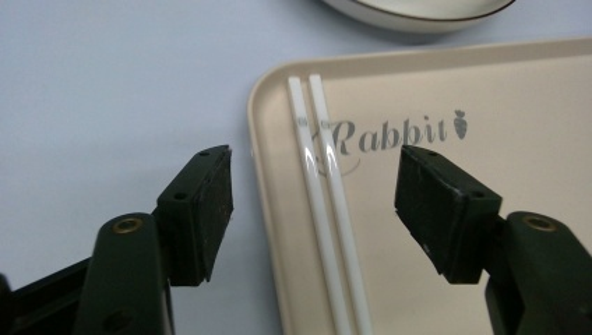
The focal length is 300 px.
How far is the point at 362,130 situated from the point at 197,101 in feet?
0.310

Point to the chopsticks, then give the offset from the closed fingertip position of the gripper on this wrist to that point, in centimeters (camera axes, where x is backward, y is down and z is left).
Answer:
(323, 203), offset (-4.0, 1.6, -0.4)

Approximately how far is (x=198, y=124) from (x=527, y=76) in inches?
8.56

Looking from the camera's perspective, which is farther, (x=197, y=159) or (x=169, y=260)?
(x=197, y=159)

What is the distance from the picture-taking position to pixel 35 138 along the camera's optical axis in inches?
5.93

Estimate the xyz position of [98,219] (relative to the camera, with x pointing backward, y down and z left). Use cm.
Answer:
(-14.0, 2.4, 9.2)

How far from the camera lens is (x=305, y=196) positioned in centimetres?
15.3

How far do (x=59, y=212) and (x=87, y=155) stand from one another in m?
0.030

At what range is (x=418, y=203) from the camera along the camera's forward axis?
9.2 centimetres

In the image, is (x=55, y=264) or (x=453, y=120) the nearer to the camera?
(x=55, y=264)

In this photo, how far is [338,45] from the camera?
200 millimetres

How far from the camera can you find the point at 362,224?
15.2cm

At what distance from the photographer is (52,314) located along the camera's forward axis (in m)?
0.060

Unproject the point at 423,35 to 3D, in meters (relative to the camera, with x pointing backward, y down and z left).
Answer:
(-0.211, -0.092, -0.089)

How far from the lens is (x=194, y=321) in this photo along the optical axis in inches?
5.08

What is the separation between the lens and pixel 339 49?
19.8cm

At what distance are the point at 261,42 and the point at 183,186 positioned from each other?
143mm

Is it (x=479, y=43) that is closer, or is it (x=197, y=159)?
(x=197, y=159)
